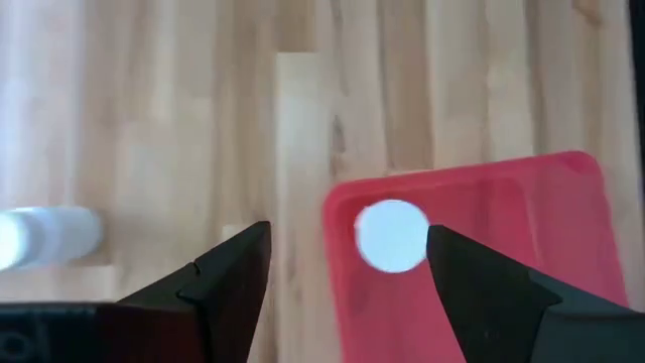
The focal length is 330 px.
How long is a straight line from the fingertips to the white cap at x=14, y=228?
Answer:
21.0 cm
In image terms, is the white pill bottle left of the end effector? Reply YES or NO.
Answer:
YES
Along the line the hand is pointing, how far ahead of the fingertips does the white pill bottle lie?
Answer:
8.8 cm
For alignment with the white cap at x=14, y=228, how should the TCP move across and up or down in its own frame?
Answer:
19.3 cm left, then 3.4 cm down
